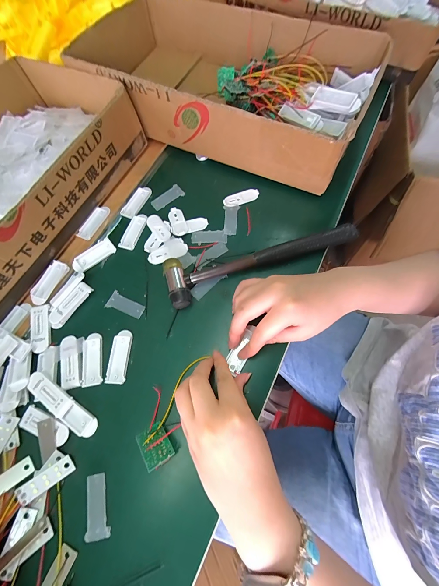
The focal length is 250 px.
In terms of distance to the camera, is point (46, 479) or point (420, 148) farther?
point (420, 148)

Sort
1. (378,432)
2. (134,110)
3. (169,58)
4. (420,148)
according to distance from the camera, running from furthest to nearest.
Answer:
(420,148)
(169,58)
(134,110)
(378,432)

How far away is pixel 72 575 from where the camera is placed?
8.40 inches

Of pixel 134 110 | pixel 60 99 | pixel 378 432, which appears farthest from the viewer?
pixel 60 99

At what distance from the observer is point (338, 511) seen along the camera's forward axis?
0.348m

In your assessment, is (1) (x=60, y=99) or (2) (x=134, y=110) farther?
(1) (x=60, y=99)

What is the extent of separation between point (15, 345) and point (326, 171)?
0.409 m

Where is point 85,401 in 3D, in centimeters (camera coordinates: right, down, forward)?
(-14.2, 11.5, 26.4)

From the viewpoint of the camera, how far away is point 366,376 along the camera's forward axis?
37.9cm

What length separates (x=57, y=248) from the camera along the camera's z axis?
324 millimetres

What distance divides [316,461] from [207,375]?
289 millimetres

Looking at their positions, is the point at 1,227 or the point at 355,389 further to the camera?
the point at 355,389

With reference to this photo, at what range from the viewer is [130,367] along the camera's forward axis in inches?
10.88

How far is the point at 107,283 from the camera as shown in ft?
1.045

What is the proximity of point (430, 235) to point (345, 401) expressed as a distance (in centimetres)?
62.6

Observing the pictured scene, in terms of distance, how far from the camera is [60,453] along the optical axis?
24.6cm

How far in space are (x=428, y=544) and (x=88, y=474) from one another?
0.297 m

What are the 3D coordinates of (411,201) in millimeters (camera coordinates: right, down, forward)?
(506, -240, 657)

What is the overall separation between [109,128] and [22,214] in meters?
0.153

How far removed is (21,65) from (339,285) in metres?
0.545

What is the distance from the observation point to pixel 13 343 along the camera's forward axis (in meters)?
0.277

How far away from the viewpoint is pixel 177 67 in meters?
0.491

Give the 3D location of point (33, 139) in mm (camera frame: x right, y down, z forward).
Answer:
(-257, -212, 344)
